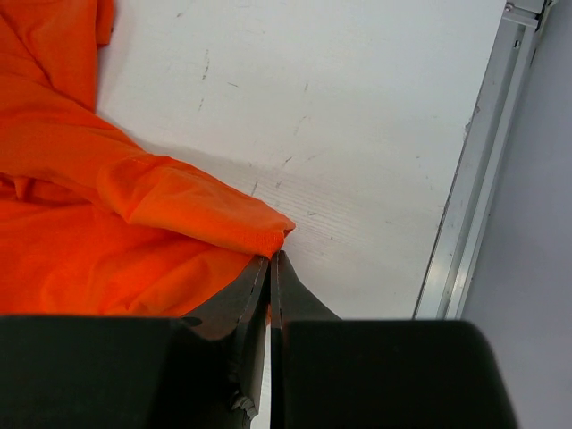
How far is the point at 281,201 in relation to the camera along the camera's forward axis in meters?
0.354

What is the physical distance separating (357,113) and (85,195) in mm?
271

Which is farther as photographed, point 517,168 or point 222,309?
point 517,168

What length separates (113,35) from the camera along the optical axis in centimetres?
36.8

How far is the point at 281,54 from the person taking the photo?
36.7cm

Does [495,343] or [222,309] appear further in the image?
[495,343]

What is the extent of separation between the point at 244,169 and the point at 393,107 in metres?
0.167

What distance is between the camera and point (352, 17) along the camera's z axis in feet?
1.214

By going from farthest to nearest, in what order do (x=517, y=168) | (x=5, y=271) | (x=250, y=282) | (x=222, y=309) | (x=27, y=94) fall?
(x=517, y=168) > (x=27, y=94) > (x=5, y=271) > (x=250, y=282) > (x=222, y=309)

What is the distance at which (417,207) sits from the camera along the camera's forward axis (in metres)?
0.354

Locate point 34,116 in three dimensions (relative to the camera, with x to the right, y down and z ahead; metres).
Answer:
(-0.238, -0.098, 0.328)

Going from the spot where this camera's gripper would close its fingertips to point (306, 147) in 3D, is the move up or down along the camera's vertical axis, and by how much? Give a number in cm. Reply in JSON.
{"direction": "up", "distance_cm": 9.1}

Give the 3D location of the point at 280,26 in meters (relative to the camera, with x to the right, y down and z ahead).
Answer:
(-0.006, -0.205, 0.369)

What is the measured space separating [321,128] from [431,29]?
0.528 feet

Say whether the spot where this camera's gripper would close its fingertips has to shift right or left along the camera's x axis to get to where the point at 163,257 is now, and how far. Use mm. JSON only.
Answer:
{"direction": "left", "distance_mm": 94}

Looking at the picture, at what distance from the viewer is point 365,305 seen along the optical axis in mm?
346

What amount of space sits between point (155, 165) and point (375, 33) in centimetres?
26.7

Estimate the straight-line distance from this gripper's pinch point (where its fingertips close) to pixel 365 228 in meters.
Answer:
0.221

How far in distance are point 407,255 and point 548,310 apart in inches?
4.72

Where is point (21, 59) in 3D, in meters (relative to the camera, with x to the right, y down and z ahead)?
(-0.261, -0.159, 0.342)

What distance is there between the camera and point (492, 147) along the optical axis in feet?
1.230

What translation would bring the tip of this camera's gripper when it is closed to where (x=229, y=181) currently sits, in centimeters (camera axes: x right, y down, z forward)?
(-5.2, -5.5, 20.6)

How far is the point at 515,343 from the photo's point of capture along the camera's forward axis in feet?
0.958

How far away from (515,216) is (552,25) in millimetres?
227

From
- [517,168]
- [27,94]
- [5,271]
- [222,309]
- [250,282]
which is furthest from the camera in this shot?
[517,168]

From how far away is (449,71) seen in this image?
1.200 feet

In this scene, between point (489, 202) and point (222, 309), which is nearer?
point (222, 309)
